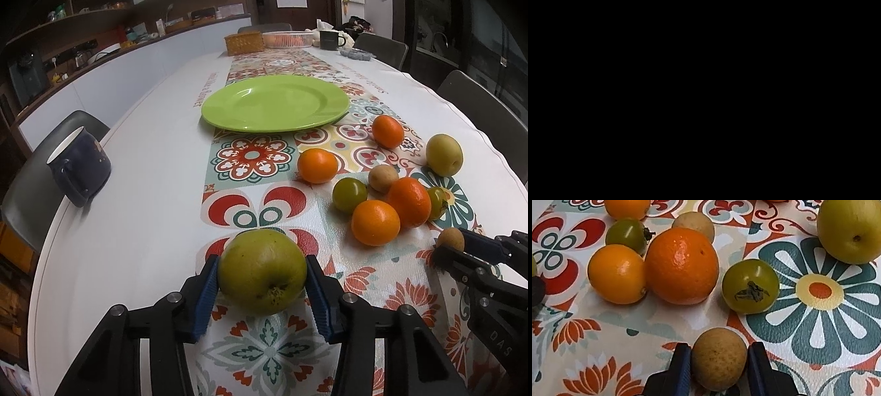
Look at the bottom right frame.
will need to grip the green tomato-like fruit located at <750, 286>, how wide is it
Answer in metres. No need to be exact.

roughly 0.03 m

Is the small round brown fruit located at <719, 362> farther from the camera than the green tomato-like fruit located at <750, 286>, or is it the other way around?

the green tomato-like fruit

what is distance of the yellow pear located at <854, 225> to the camera
Answer in metres. No need to be exact.

roughly 0.14 m

